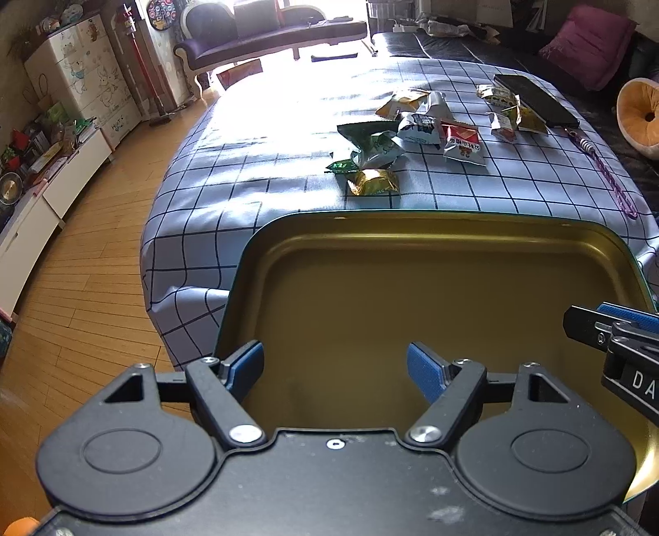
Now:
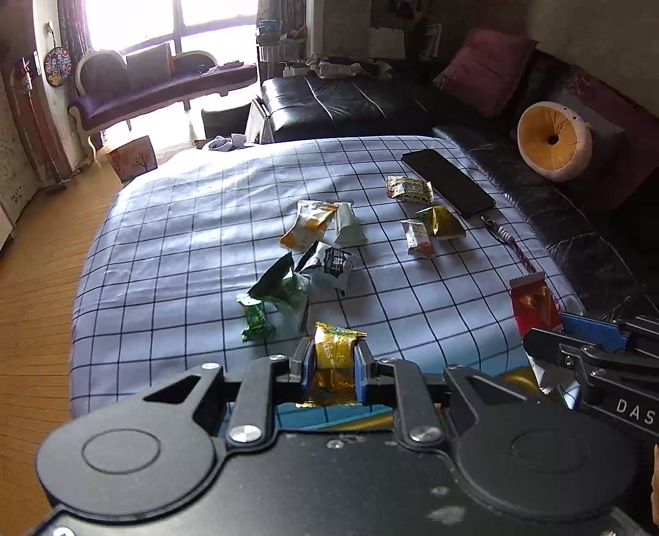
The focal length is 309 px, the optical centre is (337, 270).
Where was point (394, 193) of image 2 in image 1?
[483, 94]
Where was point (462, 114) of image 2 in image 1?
[566, 83]
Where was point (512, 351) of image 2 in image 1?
hidden
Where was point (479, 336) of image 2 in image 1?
[554, 207]
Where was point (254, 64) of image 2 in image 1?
[364, 20]
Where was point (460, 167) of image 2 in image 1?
[549, 94]
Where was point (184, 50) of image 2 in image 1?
[293, 4]
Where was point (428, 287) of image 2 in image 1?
[508, 161]
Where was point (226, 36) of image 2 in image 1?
out of view
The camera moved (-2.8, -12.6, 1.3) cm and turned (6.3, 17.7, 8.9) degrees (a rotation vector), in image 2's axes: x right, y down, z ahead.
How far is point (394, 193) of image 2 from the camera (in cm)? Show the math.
In image 1: (483, 94)
Lens distortion: too large to triangulate
Depth ≈ 42.0 cm
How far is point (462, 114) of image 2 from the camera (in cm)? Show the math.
In image 1: (566, 83)
Lens distortion: too large to triangulate
Depth ≈ 135.8 cm
